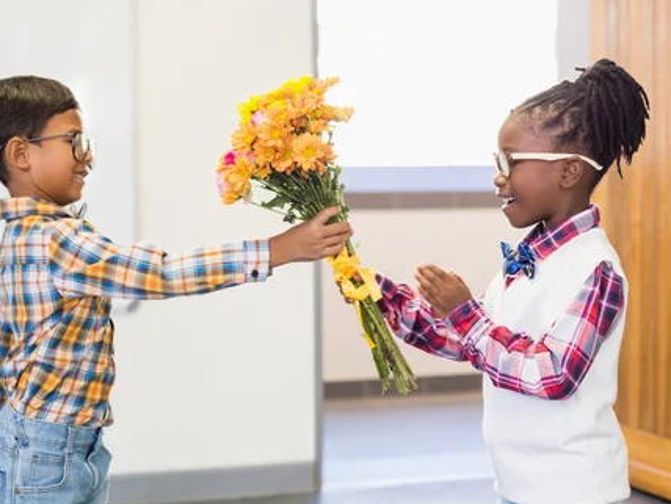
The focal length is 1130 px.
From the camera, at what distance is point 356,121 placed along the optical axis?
606 centimetres

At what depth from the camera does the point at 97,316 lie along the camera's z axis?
77.9 inches

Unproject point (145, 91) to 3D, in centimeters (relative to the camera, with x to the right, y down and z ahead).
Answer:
(-67, -56, 396)

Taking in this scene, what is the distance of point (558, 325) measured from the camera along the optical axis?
66.8 inches

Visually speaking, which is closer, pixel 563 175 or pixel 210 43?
pixel 563 175

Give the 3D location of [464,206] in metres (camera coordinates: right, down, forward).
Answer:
(0.69, -0.24, 6.05)

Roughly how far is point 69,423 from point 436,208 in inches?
167

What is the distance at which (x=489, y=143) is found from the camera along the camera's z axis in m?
6.25

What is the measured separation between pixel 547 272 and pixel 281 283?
236 centimetres

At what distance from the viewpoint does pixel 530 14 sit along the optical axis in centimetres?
630

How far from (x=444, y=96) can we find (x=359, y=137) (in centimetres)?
53

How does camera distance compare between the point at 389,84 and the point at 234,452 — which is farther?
the point at 389,84

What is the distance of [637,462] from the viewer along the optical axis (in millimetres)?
4067

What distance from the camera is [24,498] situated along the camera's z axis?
1879 millimetres

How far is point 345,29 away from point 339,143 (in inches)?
23.8

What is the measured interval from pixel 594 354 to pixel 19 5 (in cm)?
275

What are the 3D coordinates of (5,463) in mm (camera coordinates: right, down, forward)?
(-568, 364, 1934)

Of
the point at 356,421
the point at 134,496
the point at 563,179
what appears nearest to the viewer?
the point at 563,179

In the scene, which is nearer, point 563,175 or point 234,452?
point 563,175

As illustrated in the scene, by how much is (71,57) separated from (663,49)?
2037mm

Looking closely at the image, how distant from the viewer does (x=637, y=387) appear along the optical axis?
410 centimetres

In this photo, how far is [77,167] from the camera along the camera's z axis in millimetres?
2042

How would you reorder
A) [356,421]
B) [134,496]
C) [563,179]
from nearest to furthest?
[563,179] → [134,496] → [356,421]
